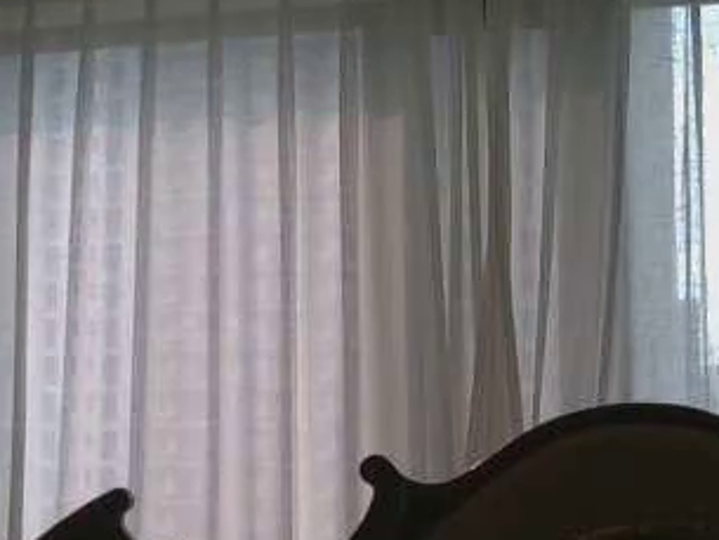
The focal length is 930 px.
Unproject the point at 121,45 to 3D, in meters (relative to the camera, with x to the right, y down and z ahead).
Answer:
(-0.698, -0.650, 2.737)

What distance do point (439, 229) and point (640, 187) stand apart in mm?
530

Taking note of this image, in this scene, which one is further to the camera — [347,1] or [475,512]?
[347,1]

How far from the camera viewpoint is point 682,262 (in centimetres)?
246.7

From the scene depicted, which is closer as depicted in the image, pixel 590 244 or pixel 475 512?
pixel 475 512

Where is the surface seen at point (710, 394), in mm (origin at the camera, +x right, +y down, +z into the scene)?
(886, 321, 2384)

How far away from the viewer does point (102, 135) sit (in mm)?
2693

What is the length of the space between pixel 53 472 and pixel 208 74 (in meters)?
1.222

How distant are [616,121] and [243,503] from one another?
1426mm

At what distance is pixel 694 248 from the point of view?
2471 mm

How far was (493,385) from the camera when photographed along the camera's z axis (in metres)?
2.421

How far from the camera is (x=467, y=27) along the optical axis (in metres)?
2.633

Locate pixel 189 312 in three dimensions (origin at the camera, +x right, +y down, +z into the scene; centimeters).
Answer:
(-47.7, 12.1, 256.5)

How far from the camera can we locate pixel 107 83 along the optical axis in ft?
8.925

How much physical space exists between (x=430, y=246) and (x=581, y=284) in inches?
15.98

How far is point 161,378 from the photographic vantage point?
2.538m

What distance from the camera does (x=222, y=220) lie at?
260.4cm

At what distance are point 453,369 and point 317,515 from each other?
534 mm

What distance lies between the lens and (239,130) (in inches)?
104.24

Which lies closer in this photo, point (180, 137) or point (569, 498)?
point (569, 498)

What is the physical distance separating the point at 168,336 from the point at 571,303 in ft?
3.597
